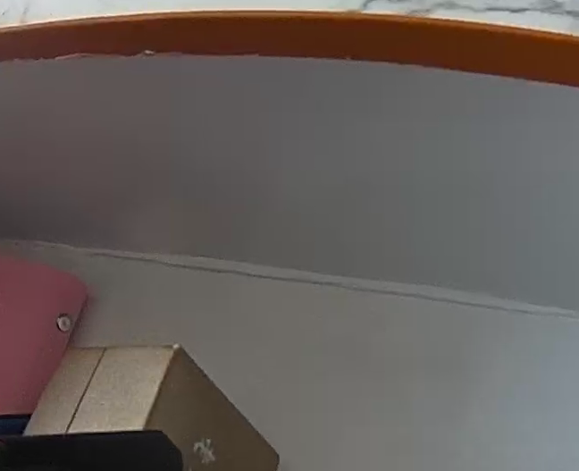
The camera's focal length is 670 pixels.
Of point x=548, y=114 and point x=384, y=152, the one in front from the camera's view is point x=548, y=114.
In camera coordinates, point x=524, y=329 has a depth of 211 millimeters.
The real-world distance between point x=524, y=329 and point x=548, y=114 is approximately 92 millimeters.
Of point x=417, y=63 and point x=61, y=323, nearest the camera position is point x=417, y=63.
